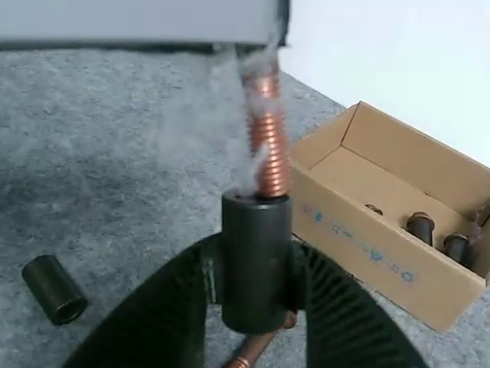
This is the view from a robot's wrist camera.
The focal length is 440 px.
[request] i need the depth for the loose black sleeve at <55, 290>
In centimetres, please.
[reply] 21.3 cm
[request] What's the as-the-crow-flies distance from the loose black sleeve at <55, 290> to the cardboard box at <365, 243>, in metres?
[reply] 0.176 m
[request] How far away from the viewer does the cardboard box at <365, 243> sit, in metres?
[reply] 0.278 m
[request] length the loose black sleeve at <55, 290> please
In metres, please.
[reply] 0.037 m
